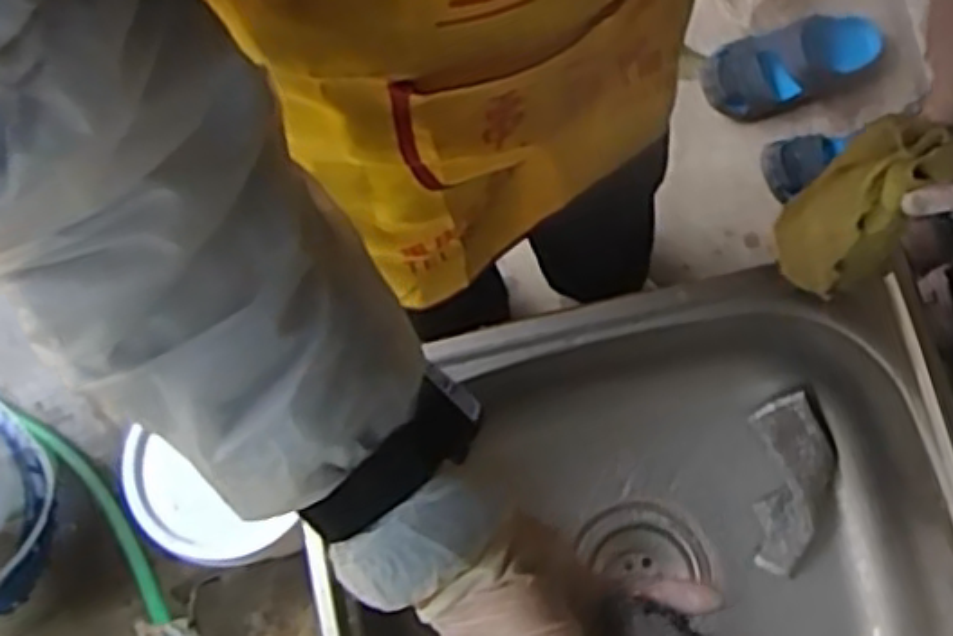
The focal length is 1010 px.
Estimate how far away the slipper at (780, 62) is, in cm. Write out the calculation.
Opposite edges: (705, 95), (884, 35)
True size across the view: about 26.0 cm
Apparent size = sqrt((884 - 705)^2 + (95 - 35)^2) = 189 px
Distance = focal length * true size / apparent size = 1010 * 26.0 / 189 = 138.9 cm
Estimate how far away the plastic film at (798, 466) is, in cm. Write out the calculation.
Opposite edges: (782, 395), (789, 576)
True size across the view: about 13.6 cm
Apparent size = sqrt((789 - 782)^2 + (576 - 395)^2) = 181 px
Distance = focal length * true size / apparent size = 1010 * 13.6 / 181 = 75.9 cm
